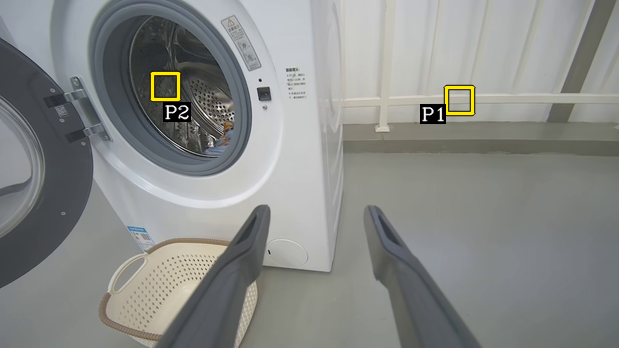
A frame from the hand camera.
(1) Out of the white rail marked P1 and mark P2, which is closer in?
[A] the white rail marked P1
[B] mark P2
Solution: [B]
